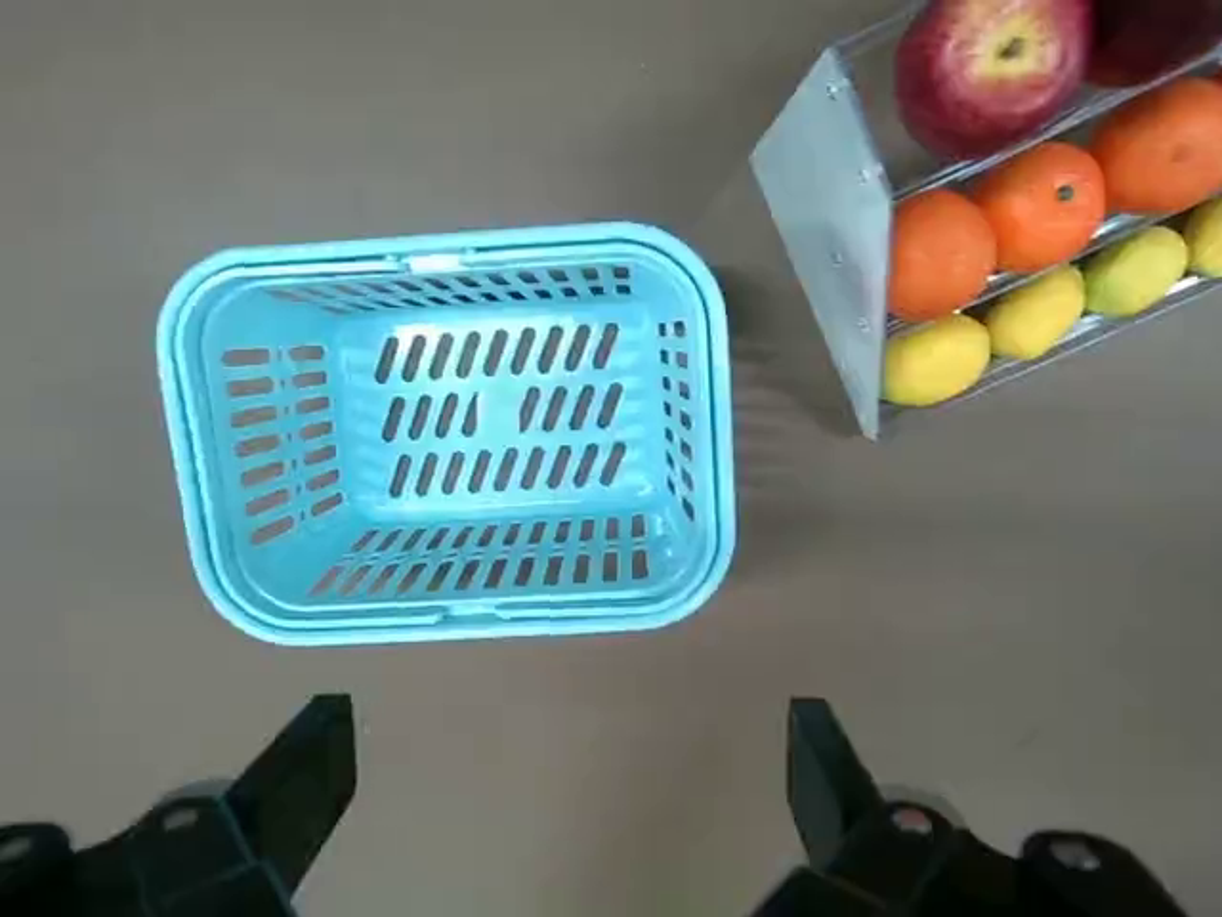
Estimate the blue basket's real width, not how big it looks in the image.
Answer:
230 mm.
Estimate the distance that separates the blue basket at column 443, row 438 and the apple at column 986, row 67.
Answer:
440 mm.
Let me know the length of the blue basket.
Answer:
323 mm.
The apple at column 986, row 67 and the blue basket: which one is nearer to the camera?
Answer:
The apple.
